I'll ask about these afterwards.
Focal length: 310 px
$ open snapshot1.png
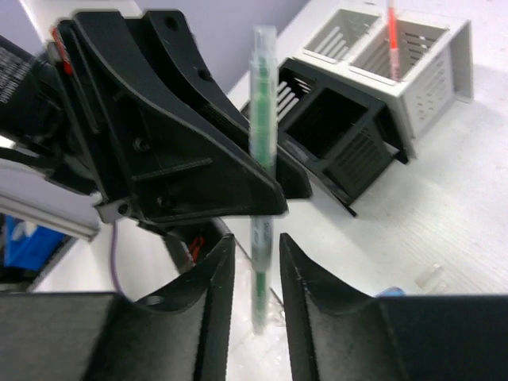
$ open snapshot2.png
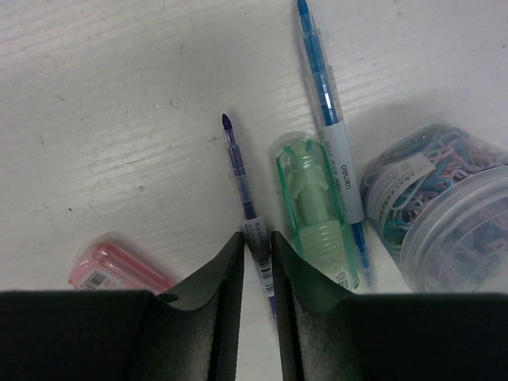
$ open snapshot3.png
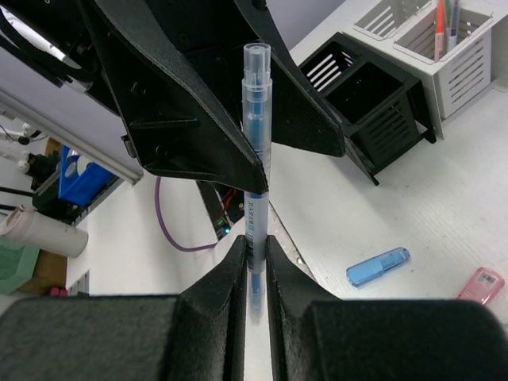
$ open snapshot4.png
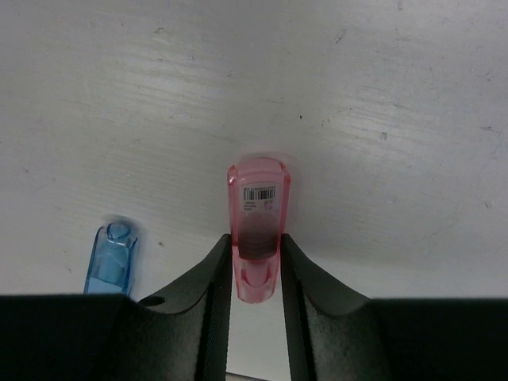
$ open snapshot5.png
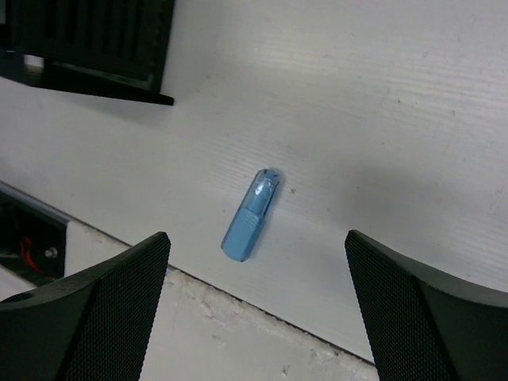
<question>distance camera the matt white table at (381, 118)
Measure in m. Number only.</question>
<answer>0.221</answer>
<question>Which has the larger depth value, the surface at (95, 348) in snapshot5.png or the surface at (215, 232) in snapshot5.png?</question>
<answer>surface at (215, 232) in snapshot5.png</answer>
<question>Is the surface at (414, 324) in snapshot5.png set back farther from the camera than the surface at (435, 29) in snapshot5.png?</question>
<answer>no</answer>
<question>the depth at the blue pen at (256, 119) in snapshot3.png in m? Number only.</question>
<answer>0.100</answer>
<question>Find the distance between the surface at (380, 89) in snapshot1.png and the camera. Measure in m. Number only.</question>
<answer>0.339</answer>
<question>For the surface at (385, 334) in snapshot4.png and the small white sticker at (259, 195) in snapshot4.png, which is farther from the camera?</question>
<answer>small white sticker at (259, 195) in snapshot4.png</answer>
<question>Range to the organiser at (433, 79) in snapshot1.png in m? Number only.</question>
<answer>0.346</answer>
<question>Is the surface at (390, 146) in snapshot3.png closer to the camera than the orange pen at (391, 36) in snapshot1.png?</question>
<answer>no</answer>
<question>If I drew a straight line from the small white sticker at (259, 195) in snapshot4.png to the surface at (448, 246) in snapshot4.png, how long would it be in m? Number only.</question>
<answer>0.099</answer>
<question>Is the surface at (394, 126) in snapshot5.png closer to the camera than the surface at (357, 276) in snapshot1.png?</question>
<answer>yes</answer>
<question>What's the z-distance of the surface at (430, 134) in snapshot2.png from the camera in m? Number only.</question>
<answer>0.126</answer>
